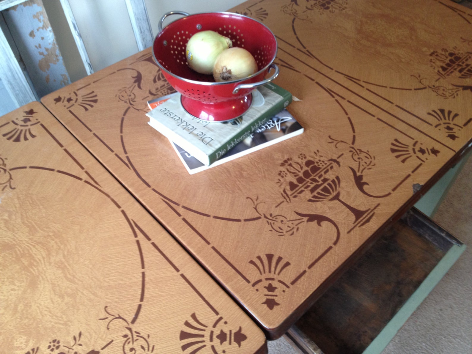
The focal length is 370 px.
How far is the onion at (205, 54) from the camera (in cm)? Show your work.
Opposite edges: (218, 33), (191, 69)
Real span ≈ 9.5 cm
Apparent span = √((218 − 191)² + (69 − 33)²) = 45 px
Distance from the camera = focal length × real span / apparent span = 370 × 9.5 / 45 = 78.1 cm
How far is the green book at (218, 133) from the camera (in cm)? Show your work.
Opposite edges: (146, 114), (291, 94)
Real span ≈ 31.4 cm
Apparent span = √((291 − 146)² + (114 − 94)²) = 146 px
Distance from the camera = focal length × real span / apparent span = 370 × 31.4 / 146 = 79.6 cm
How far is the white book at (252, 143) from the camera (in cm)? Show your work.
Opposite edges: (180, 158), (300, 125)
Real span ≈ 27.3 cm
Apparent span = √((300 − 180)² + (158 − 125)²) = 124 px
Distance from the camera = focal length × real span / apparent span = 370 × 27.3 / 124 = 81.5 cm
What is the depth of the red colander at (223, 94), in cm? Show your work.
Opposite edges: (152, 51), (277, 51)
Real span ≈ 28.0 cm
Apparent span = 277 − 152 = 125 px
Distance from the camera = focal length × real span / apparent span = 370 × 28.0 / 125 = 82.9 cm
